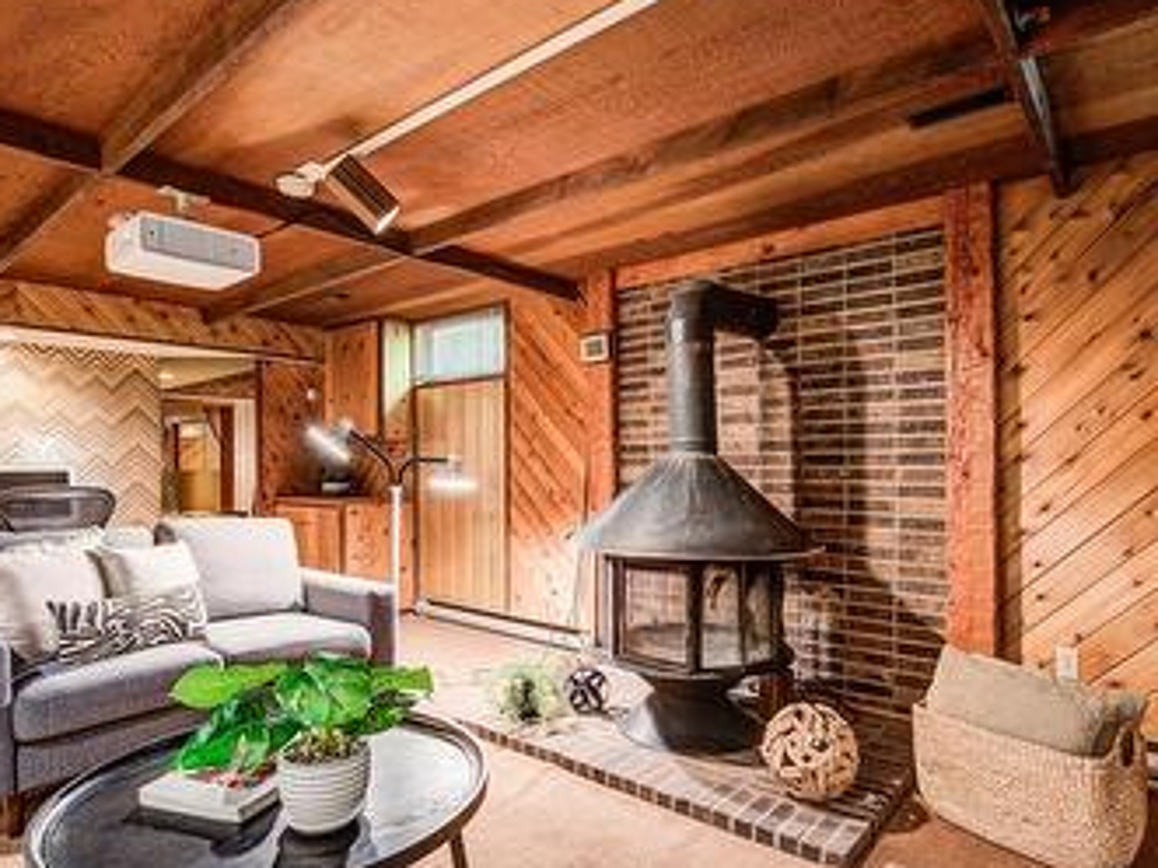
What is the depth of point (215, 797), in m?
1.559
